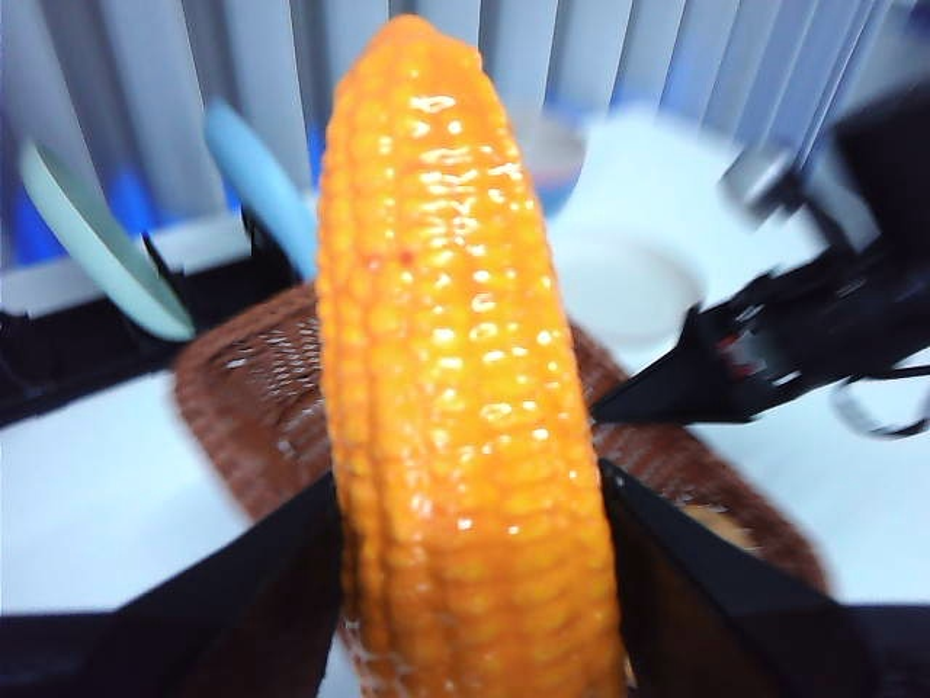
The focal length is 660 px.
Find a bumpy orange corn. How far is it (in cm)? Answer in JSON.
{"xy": [458, 378], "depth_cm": 9.7}
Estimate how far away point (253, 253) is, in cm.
72.5
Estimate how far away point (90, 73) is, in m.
0.66
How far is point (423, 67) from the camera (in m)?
0.11
